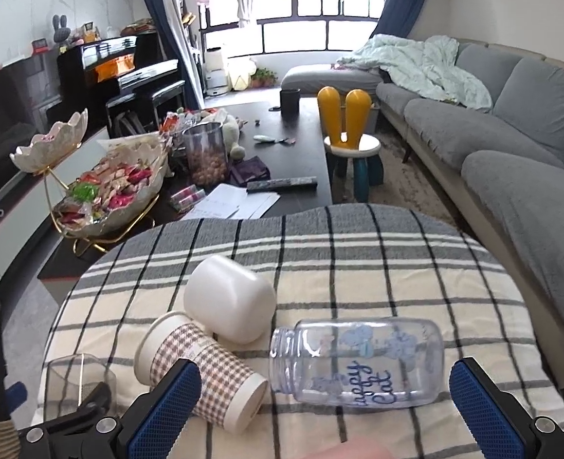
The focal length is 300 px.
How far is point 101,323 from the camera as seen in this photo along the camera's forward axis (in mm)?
295

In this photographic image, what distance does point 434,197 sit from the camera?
4.359 feet

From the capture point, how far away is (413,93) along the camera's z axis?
151.3 centimetres

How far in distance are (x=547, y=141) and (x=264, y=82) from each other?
12.709ft

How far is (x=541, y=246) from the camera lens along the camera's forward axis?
0.499m

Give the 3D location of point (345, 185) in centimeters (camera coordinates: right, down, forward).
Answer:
(29.9, -21.4, 140.3)

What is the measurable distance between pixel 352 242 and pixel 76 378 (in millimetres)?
359

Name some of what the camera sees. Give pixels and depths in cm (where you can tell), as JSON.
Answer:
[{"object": "white cup", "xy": [228, 298], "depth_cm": 23.8}, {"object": "checked paper cup", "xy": [204, 374]}, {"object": "clear printed jar", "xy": [360, 362]}]

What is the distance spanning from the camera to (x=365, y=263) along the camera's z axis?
1.078 ft

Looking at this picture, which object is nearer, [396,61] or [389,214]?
[389,214]

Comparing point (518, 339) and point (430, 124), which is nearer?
point (518, 339)

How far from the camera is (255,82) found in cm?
407.8

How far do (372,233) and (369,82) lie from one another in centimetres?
202.2

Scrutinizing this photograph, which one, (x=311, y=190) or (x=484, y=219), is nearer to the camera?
(x=311, y=190)

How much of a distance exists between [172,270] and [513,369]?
0.395 meters

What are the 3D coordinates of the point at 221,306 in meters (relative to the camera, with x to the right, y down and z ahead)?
(-0.051, 0.061, 0.237)

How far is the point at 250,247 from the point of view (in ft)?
1.216

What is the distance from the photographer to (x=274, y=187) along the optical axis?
0.656 metres
